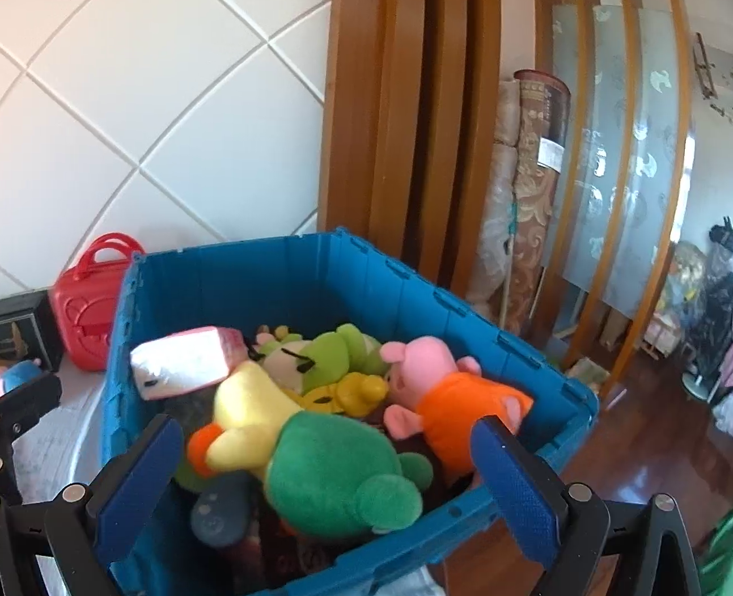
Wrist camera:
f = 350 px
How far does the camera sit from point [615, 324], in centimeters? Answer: ~233.7 centimeters
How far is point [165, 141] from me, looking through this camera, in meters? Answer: ~0.654 meters
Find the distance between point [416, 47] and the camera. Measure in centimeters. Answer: ~68.4 centimeters
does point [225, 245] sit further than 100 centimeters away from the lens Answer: no
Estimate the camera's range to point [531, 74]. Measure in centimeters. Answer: ~90.4 centimeters
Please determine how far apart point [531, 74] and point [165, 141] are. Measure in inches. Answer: ~44.0 inches
